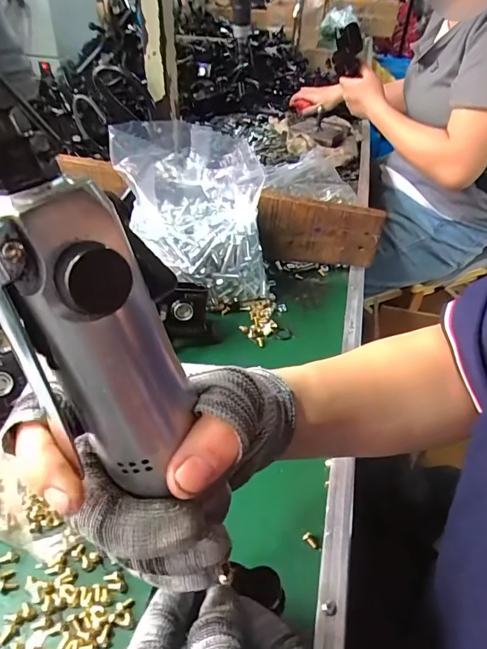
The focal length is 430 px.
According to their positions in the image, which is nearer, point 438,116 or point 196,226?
point 196,226

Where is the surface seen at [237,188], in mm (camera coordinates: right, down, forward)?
(-7, -145, 463)

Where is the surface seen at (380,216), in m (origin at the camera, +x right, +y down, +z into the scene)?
(0.158, -0.125, 0.502)

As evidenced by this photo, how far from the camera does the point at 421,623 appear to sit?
0.34m

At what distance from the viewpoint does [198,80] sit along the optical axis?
3.817 feet

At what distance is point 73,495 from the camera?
5.37 inches

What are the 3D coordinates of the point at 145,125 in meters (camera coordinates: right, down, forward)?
(-0.106, -0.215, 0.469)

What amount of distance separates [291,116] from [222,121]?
6.99 inches

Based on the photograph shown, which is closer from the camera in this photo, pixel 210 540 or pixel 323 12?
pixel 210 540

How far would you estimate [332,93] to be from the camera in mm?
1078

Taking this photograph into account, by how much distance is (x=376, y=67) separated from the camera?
2.24m

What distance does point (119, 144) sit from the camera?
1.507ft

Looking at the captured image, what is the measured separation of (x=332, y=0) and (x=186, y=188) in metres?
2.33

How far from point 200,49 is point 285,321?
119.0 cm

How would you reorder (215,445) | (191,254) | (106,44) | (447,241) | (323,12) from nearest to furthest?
1. (215,445)
2. (191,254)
3. (447,241)
4. (106,44)
5. (323,12)

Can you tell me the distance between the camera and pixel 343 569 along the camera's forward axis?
0.28 meters

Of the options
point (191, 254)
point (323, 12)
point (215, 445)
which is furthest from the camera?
point (323, 12)

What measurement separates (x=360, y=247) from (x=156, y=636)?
0.45 meters

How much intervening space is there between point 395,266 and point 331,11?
200.2cm

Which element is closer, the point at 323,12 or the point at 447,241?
the point at 447,241

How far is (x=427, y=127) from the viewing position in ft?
2.51

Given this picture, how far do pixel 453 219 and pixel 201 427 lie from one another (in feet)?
2.78

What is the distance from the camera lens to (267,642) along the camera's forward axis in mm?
193
